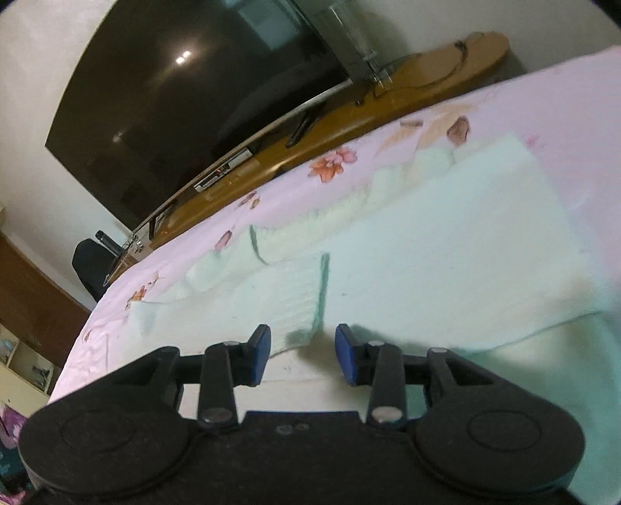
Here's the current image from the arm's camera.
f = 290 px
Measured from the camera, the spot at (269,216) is 0.32 m away.
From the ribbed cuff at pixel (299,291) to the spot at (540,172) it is 0.19 m.
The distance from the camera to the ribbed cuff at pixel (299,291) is 0.21 m.
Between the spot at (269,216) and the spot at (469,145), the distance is 0.22 m.
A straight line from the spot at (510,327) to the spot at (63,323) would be 3.60 m long.
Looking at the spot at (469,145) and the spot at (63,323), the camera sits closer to the spot at (469,145).
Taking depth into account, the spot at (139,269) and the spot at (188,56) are 0.59 m apart.
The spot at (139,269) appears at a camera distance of 0.55 m.
